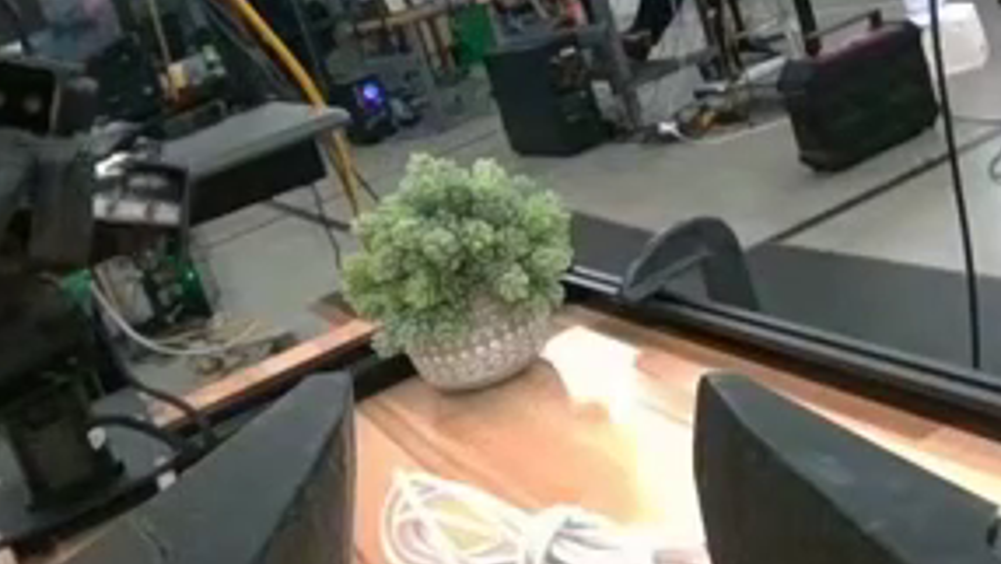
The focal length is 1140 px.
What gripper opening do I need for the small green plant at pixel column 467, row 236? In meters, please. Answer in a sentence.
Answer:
The real-world width of the small green plant at pixel column 467, row 236 is close to 0.103m.
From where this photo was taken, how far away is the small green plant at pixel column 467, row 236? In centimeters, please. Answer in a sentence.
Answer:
From the lens, the small green plant at pixel column 467, row 236 is about 68.2cm away.
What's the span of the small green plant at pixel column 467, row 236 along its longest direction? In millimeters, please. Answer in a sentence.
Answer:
In real life, the small green plant at pixel column 467, row 236 is about 145mm long.
